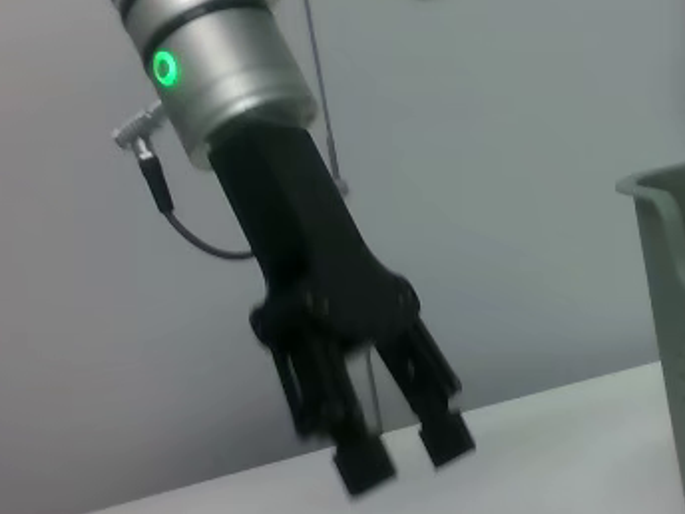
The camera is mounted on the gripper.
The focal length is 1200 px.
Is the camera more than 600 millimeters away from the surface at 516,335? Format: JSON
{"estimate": true}

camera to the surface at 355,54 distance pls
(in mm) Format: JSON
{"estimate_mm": 907}

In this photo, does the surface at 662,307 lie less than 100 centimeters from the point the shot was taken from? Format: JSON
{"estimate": true}

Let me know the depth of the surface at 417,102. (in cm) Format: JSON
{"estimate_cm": 91.7}

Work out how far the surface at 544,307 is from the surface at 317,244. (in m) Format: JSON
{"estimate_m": 0.469}

